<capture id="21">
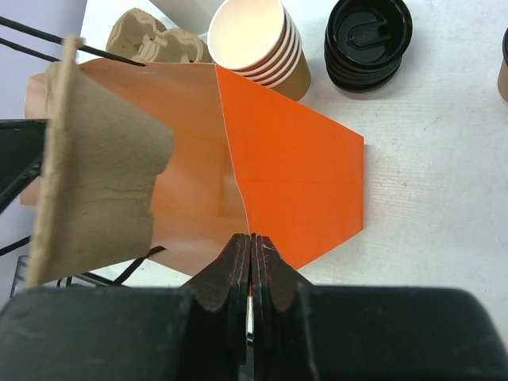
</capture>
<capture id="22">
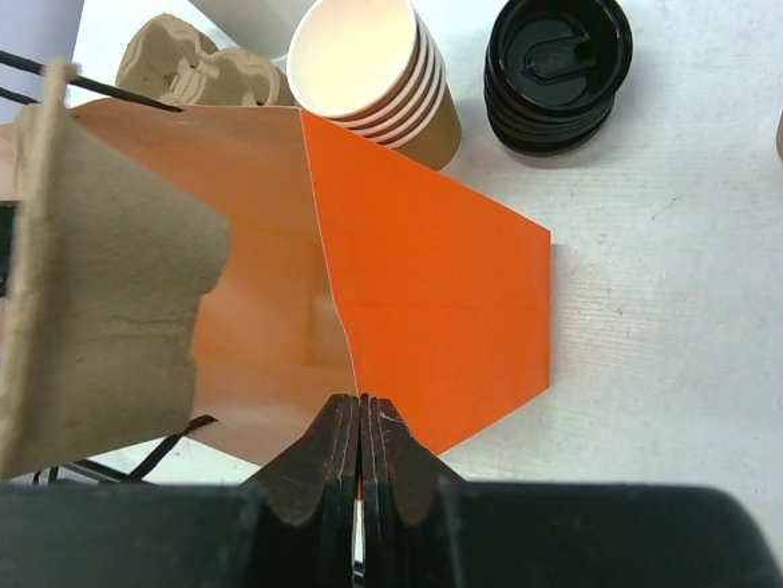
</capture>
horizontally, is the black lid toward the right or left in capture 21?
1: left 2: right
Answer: 2: right
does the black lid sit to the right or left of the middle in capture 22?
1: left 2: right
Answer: 2: right
